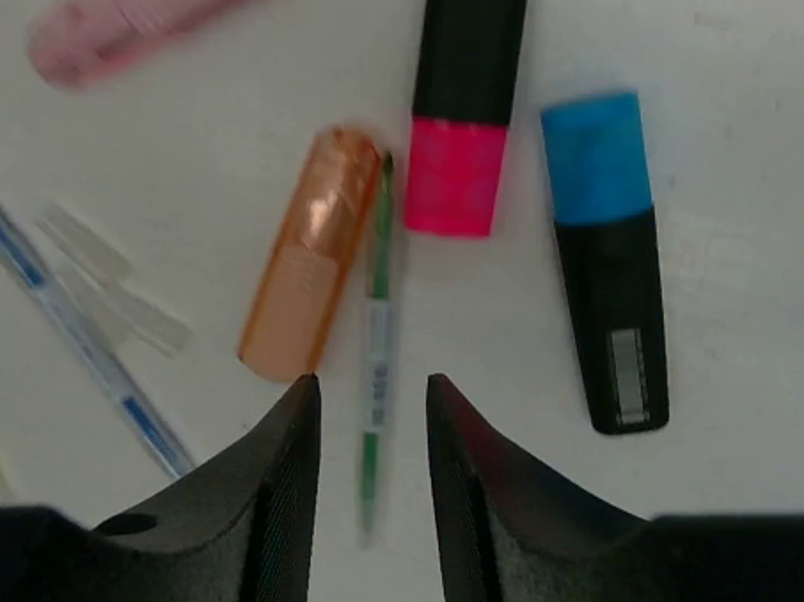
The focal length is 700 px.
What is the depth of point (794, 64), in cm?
18.6
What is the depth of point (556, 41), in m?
0.19
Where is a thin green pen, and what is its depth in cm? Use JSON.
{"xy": [377, 386], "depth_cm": 23.9}
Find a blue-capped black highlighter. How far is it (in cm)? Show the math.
Location: (593, 135)
Edges: (563, 271), (658, 258)
Size in pixels = √((658 − 563)² + (271 − 258)²) = 96 px
Actual size ≈ 2.7 cm
Depth = focal length × actual size / size in pixels = 700 × 2.7 / 96 = 19.7 cm
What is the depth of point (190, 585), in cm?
5.0
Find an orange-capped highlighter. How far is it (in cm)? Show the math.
Location: (315, 251)
Edges: (270, 378), (356, 128)
Size in pixels = √((356 − 270)² + (378 − 128)²) = 264 px
Actual size ≈ 8.5 cm
Depth = focal length × actual size / size in pixels = 700 × 8.5 / 264 = 22.5 cm
